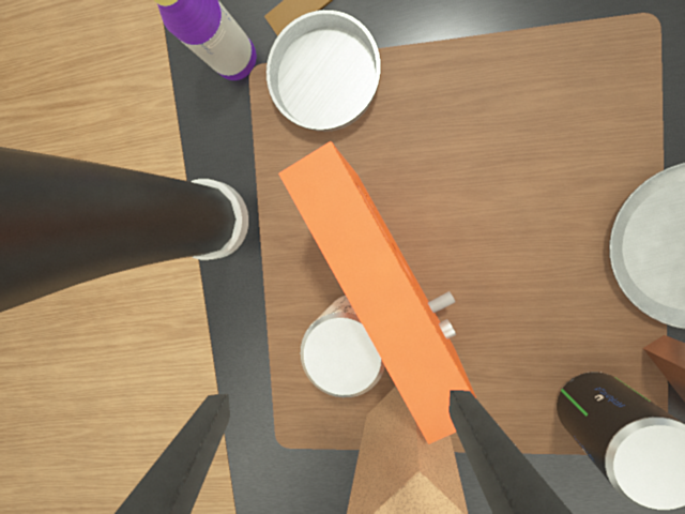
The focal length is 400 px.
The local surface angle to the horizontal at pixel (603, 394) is 90°.
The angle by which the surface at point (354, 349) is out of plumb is 90°.
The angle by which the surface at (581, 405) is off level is 90°.
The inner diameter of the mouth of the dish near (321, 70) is 11.2 centimetres.
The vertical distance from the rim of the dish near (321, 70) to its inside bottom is 2.1 centimetres.
